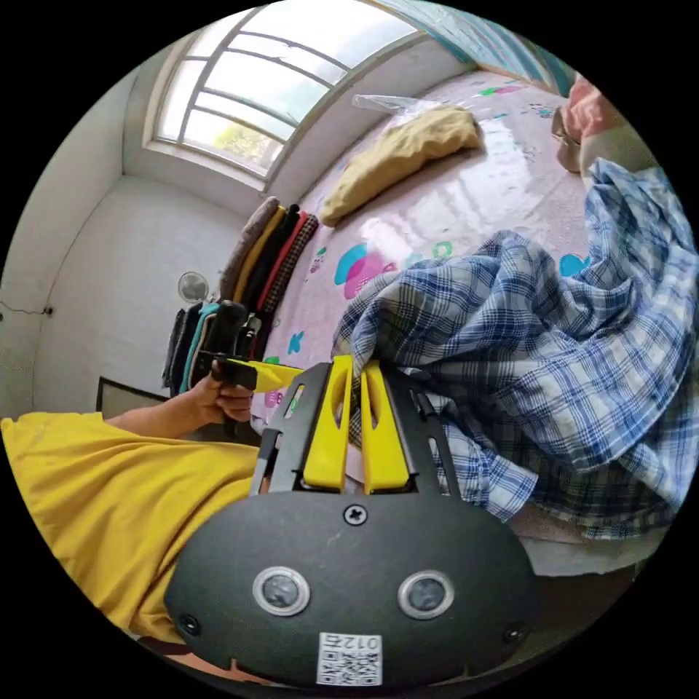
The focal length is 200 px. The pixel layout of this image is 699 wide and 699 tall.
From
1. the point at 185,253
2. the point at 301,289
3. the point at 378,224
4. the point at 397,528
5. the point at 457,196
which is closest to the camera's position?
the point at 397,528

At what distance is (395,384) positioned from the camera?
94mm

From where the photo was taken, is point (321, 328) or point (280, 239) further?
point (280, 239)

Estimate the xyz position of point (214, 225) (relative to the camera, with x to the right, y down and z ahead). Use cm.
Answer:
(-175.9, -171.7, 198.9)

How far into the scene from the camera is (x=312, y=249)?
875 mm

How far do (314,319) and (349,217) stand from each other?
43.9 centimetres

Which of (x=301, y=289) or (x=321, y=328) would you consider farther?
(x=301, y=289)

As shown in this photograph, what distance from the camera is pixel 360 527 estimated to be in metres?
0.041

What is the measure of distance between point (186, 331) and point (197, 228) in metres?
2.186

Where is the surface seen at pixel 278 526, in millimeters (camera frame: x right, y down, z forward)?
(-18, 43, 40)

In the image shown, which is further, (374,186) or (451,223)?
(374,186)

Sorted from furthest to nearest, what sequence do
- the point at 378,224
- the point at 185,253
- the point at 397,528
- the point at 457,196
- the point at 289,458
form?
the point at 185,253, the point at 378,224, the point at 457,196, the point at 289,458, the point at 397,528

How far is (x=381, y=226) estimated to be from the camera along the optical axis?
0.491m

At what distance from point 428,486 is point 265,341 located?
1002 mm

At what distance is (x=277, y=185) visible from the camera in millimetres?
1777

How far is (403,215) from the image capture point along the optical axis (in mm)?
432

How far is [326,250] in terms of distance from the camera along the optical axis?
73.5 cm

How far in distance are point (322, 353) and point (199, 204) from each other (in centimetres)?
304.8

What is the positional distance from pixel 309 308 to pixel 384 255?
320mm

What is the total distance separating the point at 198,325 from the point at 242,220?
7.758ft

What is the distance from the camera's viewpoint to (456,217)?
30.8 cm

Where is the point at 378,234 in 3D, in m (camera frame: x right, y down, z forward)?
(0.076, -0.330, 0.491)

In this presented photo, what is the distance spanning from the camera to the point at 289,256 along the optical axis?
952 millimetres
